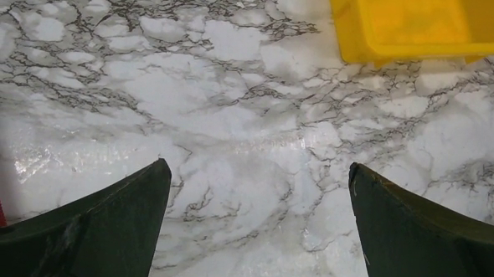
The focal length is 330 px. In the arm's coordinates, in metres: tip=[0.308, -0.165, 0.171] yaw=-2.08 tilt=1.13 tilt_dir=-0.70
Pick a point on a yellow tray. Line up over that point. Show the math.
Yellow tray: at (407, 2)
Where the gripper would land: (199, 187)
Error right in the picture ~ 0.252 m
Error up in the picture ~ 0.234 m
Picture right, in the arm's axes = (cos(yaw), sin(yaw)) = (cos(-2.08), sin(-2.08)) = (-0.487, -0.873)
Picture up, in the arm's axes = (-sin(yaw), cos(yaw)) = (0.873, -0.487)
Move = error right * picture right + error up * picture up = 0.252 * (-0.487, -0.873) + 0.234 * (0.873, -0.487) = (0.082, -0.334) m
Goal = tip + move = (0.308, -0.165) + (0.082, -0.334) = (0.390, -0.499) m
Distance to move = sqrt(0.082**2 + (-0.334)**2) = 0.344 m
Lined up already (within 0.02 m)? 0.344 >= 0.02, so no
